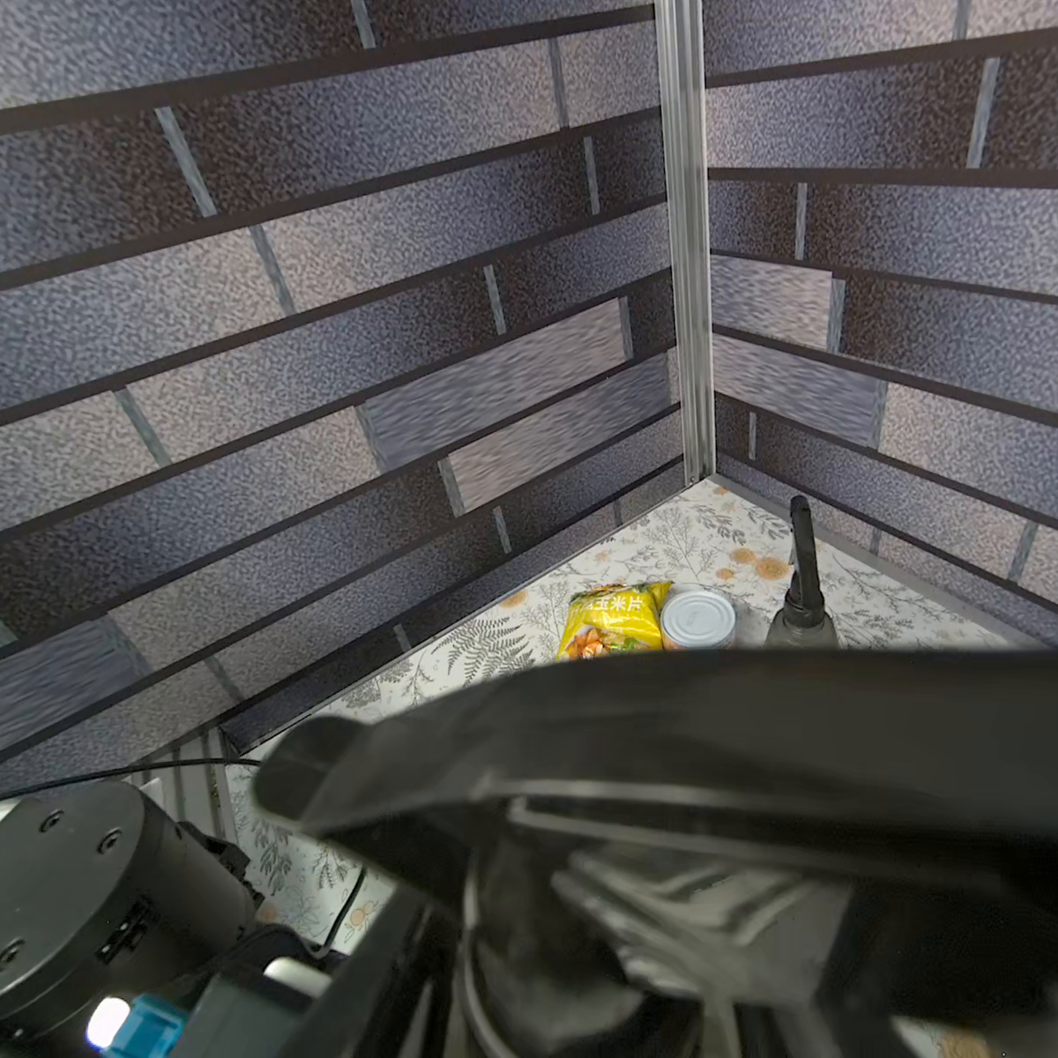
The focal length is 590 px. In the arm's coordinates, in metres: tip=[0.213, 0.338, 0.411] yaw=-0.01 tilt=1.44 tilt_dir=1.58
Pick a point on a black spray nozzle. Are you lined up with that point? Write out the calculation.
Black spray nozzle: pixel (802, 607)
Spot straight below the gripper: (588, 871)
Gap right in the image: about 0.132 m
Gap up in the image: about 0.300 m
Image right, in the arm's axes = (cos(yaw), sin(yaw)) = (cos(-0.01), sin(-0.01)) = (1.000, -0.010)
Image up, in the arm's axes = (-sin(yaw), cos(yaw)) = (0.010, 1.000)
Move = gap right * image right + gap up * image up = 0.132 * (1.000, -0.010) + 0.300 * (0.010, 1.000) = (0.135, 0.299) m
Goal = tip + move = (0.213, 0.338) + (0.135, 0.299) = (0.348, 0.637) m
Length of the move = sqrt(0.135^2 + 0.299^2) = 0.328 m
Lined up (within 0.02 m)? 0.328 >= 0.02, so no
